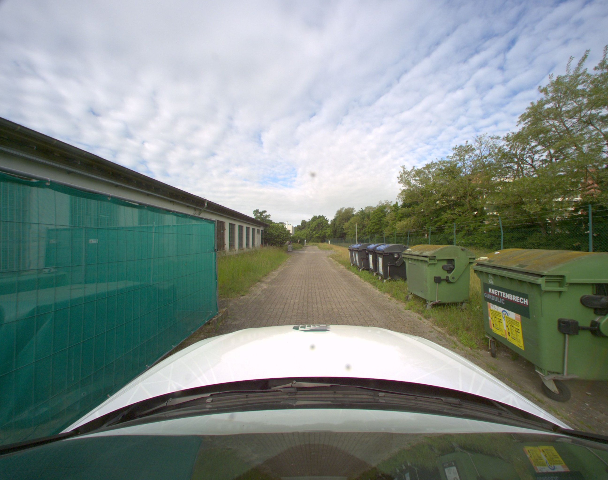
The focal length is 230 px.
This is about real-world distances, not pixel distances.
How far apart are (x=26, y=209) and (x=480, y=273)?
4592mm

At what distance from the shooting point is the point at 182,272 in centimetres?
324

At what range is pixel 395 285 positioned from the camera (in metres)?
7.27

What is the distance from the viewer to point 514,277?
2433 millimetres

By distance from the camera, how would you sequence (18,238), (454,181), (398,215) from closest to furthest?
(18,238) < (454,181) < (398,215)

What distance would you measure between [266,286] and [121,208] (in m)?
6.25

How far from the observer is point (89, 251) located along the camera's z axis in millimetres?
1873

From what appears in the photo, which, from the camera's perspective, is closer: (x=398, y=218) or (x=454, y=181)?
(x=454, y=181)

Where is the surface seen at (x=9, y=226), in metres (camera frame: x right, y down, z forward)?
(-1.80, -0.08, 1.37)

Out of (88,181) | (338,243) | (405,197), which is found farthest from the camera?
(338,243)

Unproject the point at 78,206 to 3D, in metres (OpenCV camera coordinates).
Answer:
(-1.80, -0.25, 1.79)

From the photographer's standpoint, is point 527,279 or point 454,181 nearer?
point 527,279

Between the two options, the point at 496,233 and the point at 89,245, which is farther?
the point at 496,233

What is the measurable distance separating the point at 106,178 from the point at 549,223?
109 feet

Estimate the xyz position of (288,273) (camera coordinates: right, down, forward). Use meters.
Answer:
(-1.04, 1.76, 11.81)

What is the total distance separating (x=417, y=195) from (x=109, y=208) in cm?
4432

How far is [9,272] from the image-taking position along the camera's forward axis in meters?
1.37

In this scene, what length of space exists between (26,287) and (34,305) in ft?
0.42

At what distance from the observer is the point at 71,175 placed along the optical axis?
6.44m

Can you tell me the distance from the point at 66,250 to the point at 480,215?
36.5 metres

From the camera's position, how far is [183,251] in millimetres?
3298

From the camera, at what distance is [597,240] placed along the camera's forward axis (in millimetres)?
15976

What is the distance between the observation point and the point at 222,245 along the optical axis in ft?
58.1
